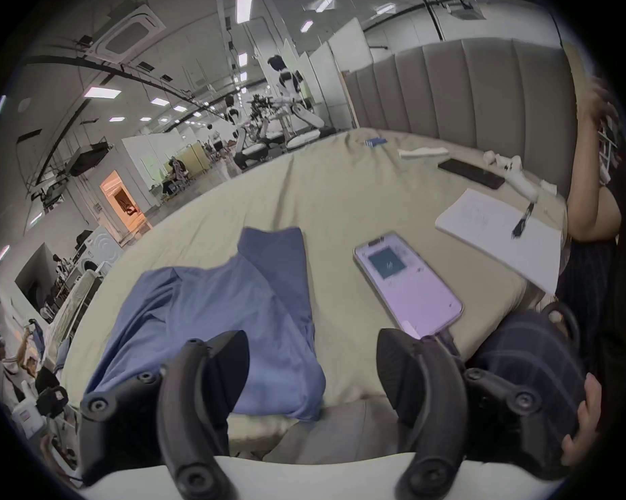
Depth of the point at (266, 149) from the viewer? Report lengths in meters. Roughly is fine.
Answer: 3.53 m from the camera.
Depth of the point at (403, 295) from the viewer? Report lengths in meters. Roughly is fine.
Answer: 0.19 m from the camera.
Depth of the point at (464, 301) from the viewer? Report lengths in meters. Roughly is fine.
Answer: 0.16 m from the camera.
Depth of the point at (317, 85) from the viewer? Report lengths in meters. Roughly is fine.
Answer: 3.14 m from the camera.
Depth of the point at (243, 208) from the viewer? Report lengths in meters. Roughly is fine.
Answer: 0.55 m from the camera.
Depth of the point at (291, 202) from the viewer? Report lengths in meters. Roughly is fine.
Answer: 0.46 m from the camera.
